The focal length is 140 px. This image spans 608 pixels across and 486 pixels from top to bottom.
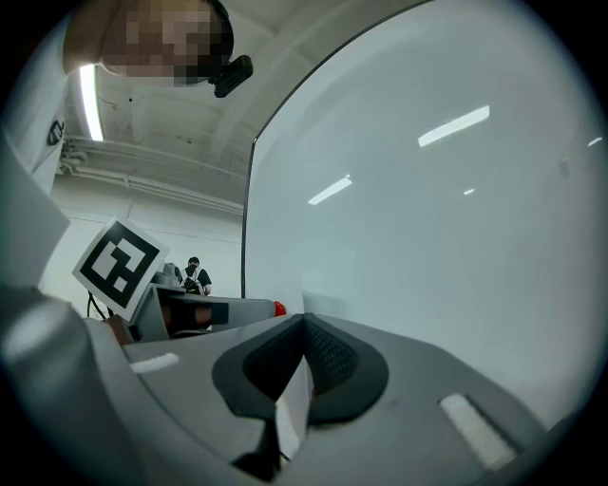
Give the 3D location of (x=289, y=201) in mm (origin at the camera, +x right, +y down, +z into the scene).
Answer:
(-22, -57, 200)

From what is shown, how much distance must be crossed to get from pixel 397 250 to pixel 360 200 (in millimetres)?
52

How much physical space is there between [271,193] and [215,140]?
293.6 centimetres

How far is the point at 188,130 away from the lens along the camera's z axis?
1688mm

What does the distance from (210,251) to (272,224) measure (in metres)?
2.93

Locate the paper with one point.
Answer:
[294,403]

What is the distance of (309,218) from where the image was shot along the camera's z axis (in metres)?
0.16

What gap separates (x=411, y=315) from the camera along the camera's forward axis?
76 mm

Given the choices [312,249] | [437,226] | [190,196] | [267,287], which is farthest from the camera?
[190,196]

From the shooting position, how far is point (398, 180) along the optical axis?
92 mm

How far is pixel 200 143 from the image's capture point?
6.584 feet

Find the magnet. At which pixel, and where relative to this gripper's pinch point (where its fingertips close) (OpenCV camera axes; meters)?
(278,308), offset (-0.027, 0.037, 0.073)

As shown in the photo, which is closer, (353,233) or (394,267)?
(394,267)

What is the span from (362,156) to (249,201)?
0.29 meters

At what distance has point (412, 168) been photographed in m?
0.08

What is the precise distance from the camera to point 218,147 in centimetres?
219.4

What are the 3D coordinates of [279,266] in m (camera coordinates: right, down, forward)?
(-0.035, 0.035, 0.199)

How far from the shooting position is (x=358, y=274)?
0.363 ft

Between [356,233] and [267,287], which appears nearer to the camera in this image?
[356,233]
